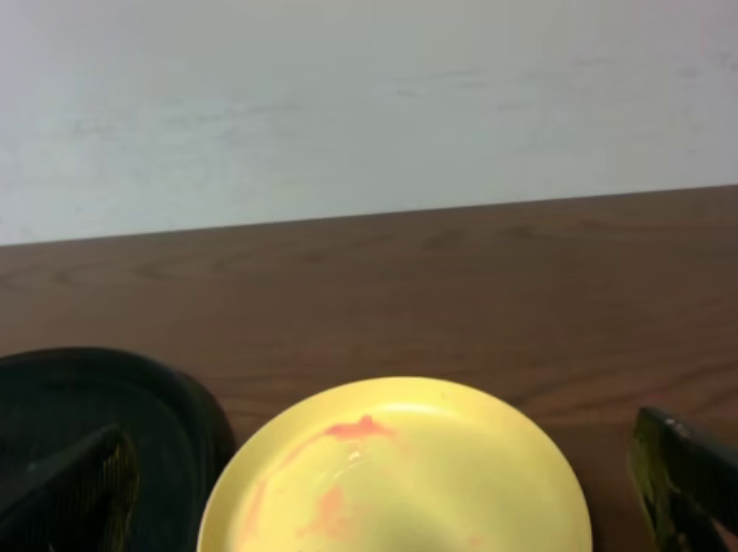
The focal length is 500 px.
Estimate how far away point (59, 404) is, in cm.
37.6
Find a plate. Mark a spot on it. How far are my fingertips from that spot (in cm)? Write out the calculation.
Where the fingertips would meet: pixel (366, 459), depth ≈ 9.5 cm
Plate: pixel (394, 478), depth ≈ 28.3 cm
Ahead = object depth - fingertip depth = 28.3 - 9.5 = 18.8 cm
Right of the fingertips ≈ 1.5 cm
Down from the fingertips ≈ 8.0 cm
Total distance = sqrt(ahead^2 + right^2 + down^2) = sqrt(18.8^2 + 1.5^2 + 8.0^2) = 20.5 cm
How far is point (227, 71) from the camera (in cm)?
54.8
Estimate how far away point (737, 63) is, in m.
0.526
